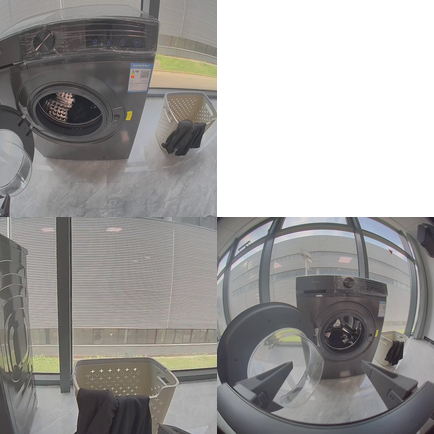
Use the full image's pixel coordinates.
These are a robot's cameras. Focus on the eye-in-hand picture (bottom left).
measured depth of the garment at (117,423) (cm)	52.5
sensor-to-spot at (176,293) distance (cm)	117.7
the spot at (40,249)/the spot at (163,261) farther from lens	spot at (163,261)
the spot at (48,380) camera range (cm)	110.5
